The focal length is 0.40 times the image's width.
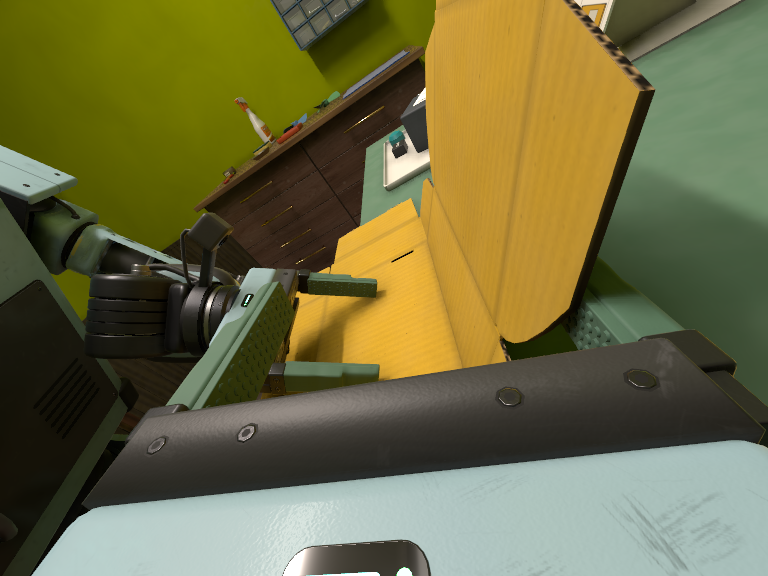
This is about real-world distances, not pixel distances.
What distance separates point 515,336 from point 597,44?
103 mm

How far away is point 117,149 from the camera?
78.73 inches

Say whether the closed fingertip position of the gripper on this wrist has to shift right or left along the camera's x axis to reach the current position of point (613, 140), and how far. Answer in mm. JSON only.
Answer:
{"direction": "right", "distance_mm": 42}

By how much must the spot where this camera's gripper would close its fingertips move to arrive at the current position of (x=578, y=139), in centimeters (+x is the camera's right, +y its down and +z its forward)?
(4.3, -3.1, -7.0)

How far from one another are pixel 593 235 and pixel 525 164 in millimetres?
52

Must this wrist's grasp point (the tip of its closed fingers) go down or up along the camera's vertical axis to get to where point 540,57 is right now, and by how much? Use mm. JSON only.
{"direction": "up", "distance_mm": 66}

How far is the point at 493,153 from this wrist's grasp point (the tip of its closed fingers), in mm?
73

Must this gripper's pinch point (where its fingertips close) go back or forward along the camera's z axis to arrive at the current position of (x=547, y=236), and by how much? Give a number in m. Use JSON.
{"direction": "back", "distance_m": 0.048}

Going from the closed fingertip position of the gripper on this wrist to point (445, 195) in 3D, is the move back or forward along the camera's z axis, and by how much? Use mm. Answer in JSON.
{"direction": "forward", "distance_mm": 133}

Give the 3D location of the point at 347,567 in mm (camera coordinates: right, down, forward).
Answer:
(-5, 35, 41)

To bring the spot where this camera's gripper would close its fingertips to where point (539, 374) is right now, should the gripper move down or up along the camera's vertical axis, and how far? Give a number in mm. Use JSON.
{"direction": "down", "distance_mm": 22}

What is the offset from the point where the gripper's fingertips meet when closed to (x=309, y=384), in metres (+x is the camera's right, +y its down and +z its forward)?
(-0.065, 0.082, 0.103)

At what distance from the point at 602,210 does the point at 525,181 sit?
5.0 centimetres

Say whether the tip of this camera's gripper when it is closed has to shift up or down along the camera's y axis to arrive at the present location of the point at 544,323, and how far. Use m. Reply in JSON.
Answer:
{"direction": "down", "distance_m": 0.018}

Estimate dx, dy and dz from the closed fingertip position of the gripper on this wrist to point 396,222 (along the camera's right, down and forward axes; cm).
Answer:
(1.2, -8.9, 32.2)

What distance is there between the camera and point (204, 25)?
1655 millimetres

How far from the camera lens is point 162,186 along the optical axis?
2.142 meters

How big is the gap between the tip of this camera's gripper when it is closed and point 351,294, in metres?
0.214

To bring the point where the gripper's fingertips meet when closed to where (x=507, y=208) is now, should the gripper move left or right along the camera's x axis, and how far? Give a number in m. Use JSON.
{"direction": "right", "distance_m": 0.047}

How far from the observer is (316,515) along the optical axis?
0.047m
